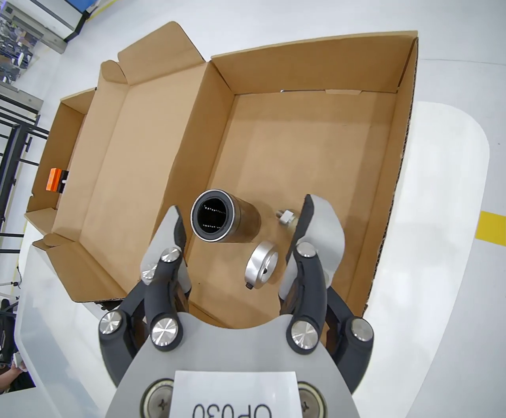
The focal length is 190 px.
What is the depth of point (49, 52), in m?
3.593
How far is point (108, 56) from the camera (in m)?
2.203
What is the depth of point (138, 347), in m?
0.069
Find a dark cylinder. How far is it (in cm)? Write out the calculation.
Position in the image: (211, 213)
Edges: (225, 241), (226, 192)
Apparent size = √((226 − 225)² + (241 − 192)²) = 49 px
Actual size ≈ 4.7 cm
Distance = focal length × actual size / apparent size = 190 × 4.7 / 49 = 18.2 cm
